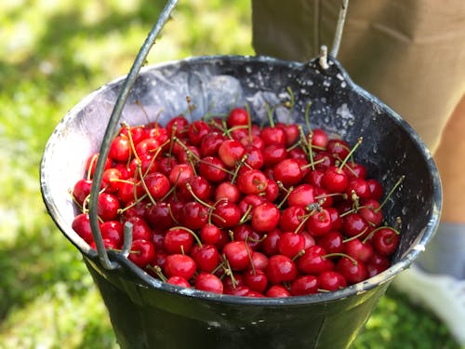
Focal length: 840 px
Input: Along its longest axis, how long is the bucket rim @ <255, 301>? (in meters)
Output: 0.252
Input: Give me the width of the red cherry @ <314, 261>, please. (in meters)
Output: 0.024
Input: What distance separates the cherry stem @ <143, 182> from the camera? (in meters)
Output: 0.606
